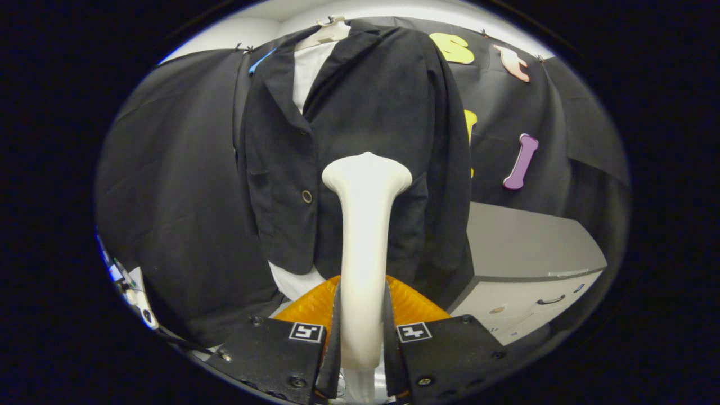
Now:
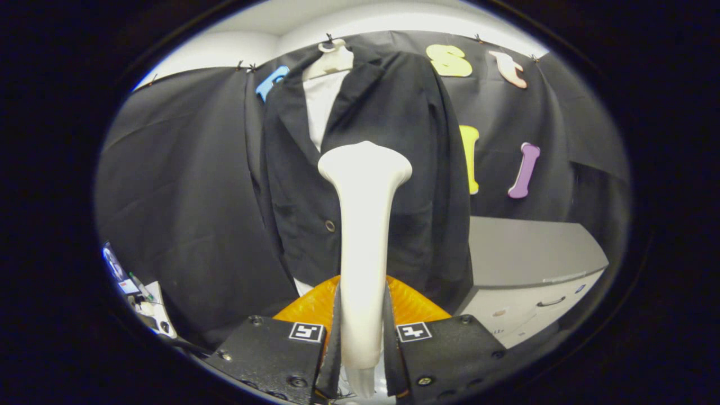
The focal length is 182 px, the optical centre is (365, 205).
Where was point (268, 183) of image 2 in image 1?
[245, 153]
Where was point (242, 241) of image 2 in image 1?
[222, 222]
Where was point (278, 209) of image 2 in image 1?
[252, 179]
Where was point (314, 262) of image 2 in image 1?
[288, 240]
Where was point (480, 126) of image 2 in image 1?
[479, 112]
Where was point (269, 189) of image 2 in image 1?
[246, 159]
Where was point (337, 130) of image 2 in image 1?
[324, 89]
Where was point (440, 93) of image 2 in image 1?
[441, 65]
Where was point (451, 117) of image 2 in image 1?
[452, 89]
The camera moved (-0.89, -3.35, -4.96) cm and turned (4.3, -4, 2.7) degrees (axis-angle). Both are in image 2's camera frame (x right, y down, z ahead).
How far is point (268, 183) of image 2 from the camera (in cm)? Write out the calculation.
In image 1: (245, 153)
Lens distortion: too large to triangulate
Depth by eye ≈ 38.9 cm
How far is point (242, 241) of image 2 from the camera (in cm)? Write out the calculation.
In image 1: (222, 222)
Lens distortion: too large to triangulate
Depth by eye ≈ 80.9 cm
